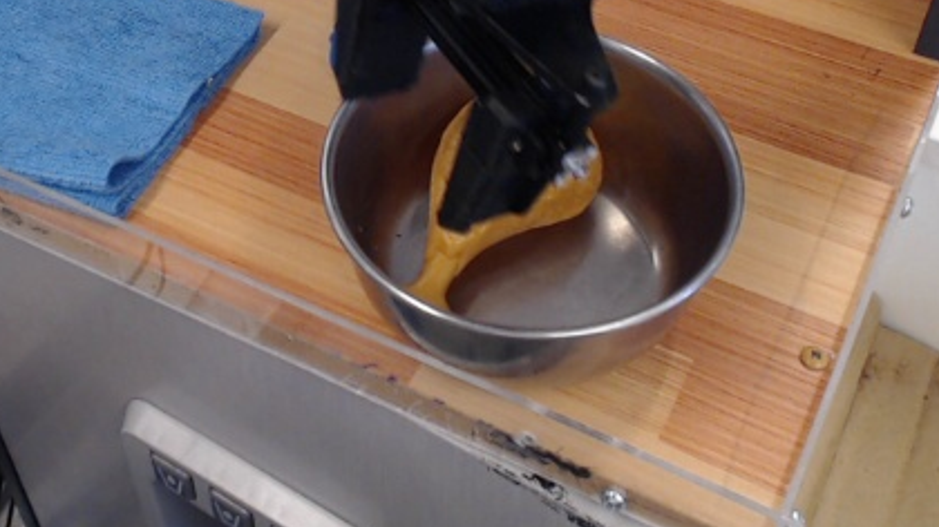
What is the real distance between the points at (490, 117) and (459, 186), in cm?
2.8
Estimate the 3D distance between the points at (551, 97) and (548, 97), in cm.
0.1
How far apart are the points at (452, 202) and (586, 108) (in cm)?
5.3
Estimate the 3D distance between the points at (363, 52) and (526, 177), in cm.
6.0
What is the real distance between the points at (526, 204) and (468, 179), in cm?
2.8
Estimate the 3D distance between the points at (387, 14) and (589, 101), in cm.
8.7
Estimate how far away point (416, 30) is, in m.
0.388
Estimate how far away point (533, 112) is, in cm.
32.2
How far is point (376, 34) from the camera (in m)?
0.380
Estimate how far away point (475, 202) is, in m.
0.344
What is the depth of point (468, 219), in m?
0.350
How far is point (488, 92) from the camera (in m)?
0.331
